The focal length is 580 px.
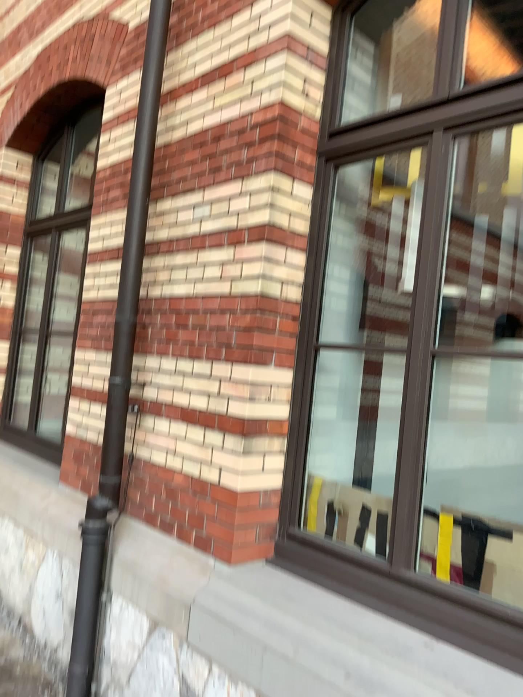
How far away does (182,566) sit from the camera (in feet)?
7.82

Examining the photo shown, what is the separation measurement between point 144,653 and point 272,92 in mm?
2423

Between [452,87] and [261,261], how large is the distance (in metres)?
0.93

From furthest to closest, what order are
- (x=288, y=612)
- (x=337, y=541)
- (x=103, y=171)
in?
(x=103, y=171), (x=337, y=541), (x=288, y=612)

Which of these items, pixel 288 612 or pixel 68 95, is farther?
pixel 68 95

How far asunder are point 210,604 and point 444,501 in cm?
102

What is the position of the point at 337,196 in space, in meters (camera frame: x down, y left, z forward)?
(-0.67, -0.36, 2.69)

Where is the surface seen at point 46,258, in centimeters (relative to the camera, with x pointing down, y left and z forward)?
(-64, 168, 454)

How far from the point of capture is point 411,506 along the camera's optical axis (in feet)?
6.66

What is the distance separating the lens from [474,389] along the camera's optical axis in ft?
7.86

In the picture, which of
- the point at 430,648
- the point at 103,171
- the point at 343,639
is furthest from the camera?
the point at 103,171

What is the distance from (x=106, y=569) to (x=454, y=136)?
2.35 metres

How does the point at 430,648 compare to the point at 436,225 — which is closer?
the point at 430,648

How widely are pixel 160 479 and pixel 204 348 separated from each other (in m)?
0.65

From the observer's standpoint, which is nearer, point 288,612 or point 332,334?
point 288,612

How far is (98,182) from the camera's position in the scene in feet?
11.4

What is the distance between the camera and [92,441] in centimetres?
323

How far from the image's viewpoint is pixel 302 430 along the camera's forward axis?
2.42 meters

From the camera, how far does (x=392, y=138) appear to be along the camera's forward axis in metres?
2.21

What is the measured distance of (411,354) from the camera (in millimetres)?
2041

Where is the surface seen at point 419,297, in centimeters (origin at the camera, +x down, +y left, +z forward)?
(-16, -56, 204)

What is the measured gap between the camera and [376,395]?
8.91 ft

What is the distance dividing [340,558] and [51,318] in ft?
10.1
